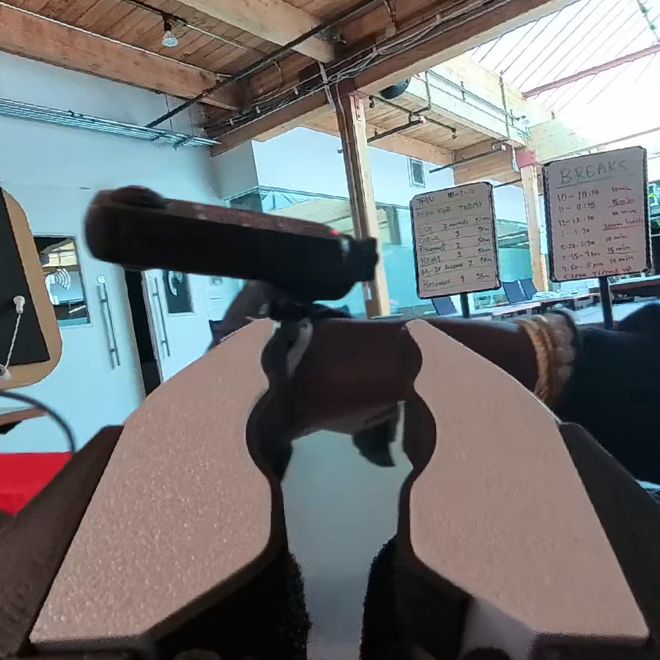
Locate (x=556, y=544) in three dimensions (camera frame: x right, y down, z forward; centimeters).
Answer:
(3.0, 2.8, 7.0)

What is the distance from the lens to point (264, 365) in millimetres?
109

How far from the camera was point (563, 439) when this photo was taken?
88 mm

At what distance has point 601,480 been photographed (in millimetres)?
80

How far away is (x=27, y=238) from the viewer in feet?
2.115

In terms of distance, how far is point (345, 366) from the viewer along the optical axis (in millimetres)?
254

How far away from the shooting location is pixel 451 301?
4.538 m

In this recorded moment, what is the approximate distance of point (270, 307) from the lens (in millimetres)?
255

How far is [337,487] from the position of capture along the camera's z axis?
538 mm

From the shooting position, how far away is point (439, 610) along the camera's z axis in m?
0.067

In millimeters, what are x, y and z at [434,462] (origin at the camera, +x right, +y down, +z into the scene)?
(16, 21, 84)
